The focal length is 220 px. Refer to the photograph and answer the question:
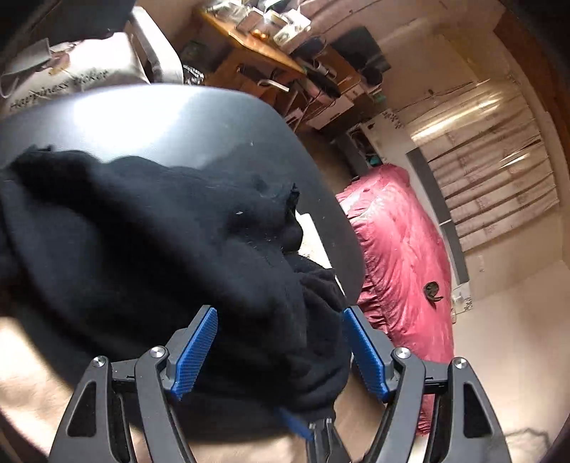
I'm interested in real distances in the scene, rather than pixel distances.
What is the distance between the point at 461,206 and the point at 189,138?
2684 mm

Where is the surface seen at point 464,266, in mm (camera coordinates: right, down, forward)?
(2171, 229, 1904)

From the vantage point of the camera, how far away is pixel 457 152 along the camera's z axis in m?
1.651

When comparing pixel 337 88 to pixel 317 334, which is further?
pixel 337 88

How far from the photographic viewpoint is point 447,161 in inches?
69.68

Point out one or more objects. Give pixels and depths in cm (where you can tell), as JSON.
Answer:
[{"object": "cream printed bag", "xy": [71, 78]}, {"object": "bunched black garment", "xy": [160, 242], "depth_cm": 13.7}, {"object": "cluttered wooden table", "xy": [257, 46]}, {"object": "round dark desk", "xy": [171, 125], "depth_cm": 25.4}, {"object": "red quilted cover", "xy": [398, 256]}]

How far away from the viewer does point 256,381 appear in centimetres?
18.6

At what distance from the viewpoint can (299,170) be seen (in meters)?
0.438

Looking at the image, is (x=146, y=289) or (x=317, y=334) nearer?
(x=146, y=289)

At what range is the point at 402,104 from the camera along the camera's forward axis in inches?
69.54

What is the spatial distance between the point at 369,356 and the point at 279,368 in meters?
0.139

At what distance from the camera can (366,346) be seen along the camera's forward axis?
8.1 cm

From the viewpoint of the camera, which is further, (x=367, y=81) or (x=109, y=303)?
(x=367, y=81)

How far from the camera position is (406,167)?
6.655 feet

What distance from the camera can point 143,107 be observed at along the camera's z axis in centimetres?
22.6

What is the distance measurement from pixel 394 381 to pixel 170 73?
0.550m

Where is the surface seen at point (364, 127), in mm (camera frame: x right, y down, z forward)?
(932, -1325, 2047)

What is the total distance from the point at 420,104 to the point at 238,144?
8.387ft
